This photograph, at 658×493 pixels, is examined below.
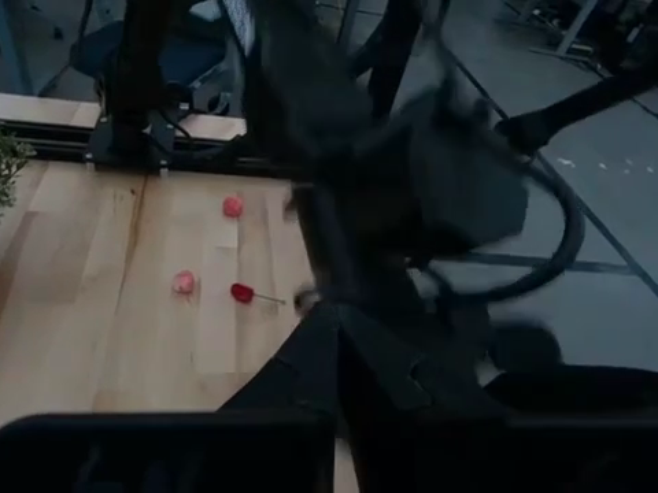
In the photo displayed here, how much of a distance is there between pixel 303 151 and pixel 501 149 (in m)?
0.101

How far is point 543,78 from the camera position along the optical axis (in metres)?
4.607

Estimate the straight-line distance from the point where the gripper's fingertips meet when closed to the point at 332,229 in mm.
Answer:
141

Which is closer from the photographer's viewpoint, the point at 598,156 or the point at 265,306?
the point at 265,306

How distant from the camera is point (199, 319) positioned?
50.3cm

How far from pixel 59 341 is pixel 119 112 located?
0.348m

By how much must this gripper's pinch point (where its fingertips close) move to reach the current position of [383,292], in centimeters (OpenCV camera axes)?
(2.8, 0.5, 13.6)

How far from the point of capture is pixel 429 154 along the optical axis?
200 millimetres

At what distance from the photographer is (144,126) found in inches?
25.91

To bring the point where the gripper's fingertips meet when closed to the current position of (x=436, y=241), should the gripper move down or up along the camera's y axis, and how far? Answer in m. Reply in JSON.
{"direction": "up", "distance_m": 0.022}

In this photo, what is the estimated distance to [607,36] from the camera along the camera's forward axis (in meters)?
5.237

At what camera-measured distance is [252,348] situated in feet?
1.612

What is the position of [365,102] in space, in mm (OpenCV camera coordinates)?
(23, -93, 288)

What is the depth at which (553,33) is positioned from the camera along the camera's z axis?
5443mm

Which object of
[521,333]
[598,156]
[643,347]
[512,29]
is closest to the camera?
[521,333]

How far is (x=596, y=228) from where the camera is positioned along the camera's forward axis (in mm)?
2714

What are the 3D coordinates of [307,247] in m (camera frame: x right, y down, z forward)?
(-0.013, 0.000, 0.267)

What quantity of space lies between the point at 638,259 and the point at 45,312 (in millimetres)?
2906

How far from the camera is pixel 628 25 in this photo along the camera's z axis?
5122mm

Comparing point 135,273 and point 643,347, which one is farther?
point 643,347

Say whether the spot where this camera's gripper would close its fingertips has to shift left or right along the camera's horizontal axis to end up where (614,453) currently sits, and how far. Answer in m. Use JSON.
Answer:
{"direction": "right", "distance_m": 0.022}

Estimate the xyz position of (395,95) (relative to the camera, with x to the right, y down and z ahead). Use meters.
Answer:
(0.099, -0.230, 0.686)

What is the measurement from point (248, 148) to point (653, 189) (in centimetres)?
348.9

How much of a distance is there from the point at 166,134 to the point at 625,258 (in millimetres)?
2641

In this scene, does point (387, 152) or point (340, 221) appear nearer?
point (387, 152)

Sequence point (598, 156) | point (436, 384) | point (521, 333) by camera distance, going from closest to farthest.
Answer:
point (436, 384), point (521, 333), point (598, 156)
